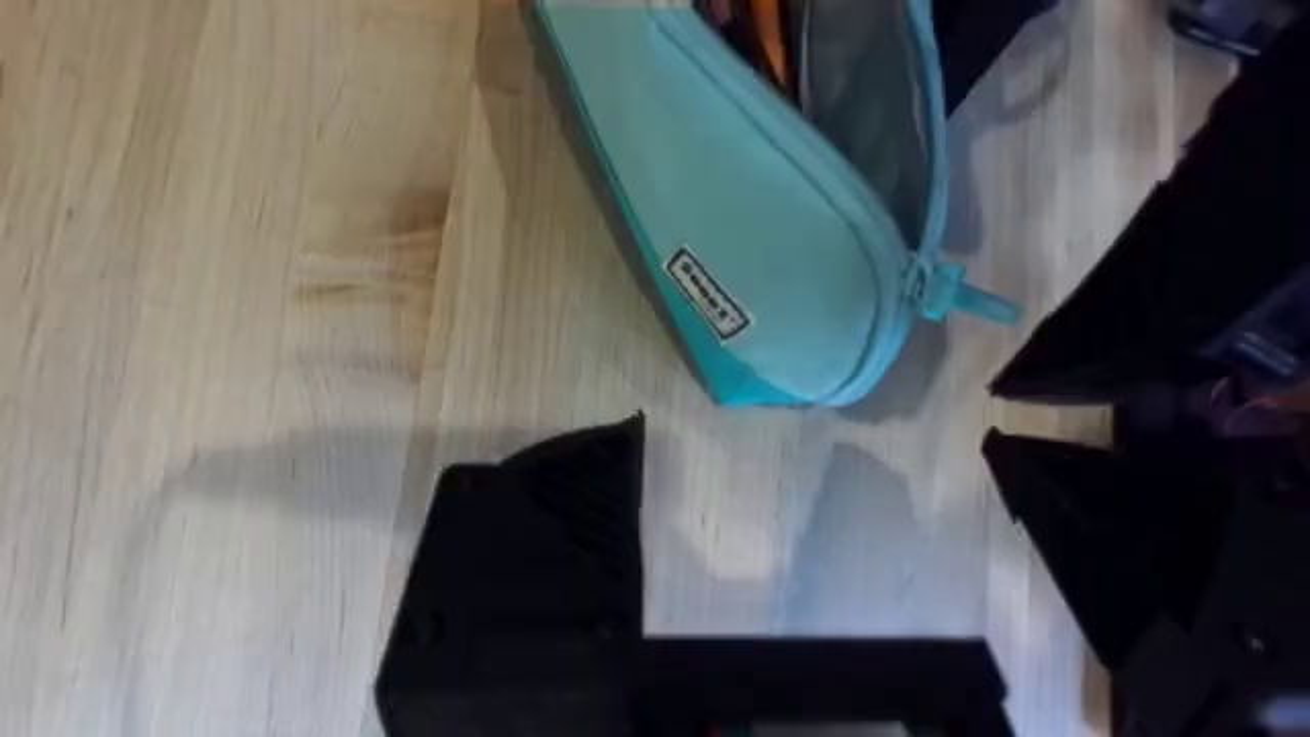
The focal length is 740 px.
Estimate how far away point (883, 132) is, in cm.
22.9
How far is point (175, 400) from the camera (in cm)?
24.7
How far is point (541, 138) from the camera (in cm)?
28.5
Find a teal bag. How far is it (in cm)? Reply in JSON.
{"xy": [780, 197], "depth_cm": 21.9}
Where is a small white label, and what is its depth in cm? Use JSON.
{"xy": [721, 310], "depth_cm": 25.0}
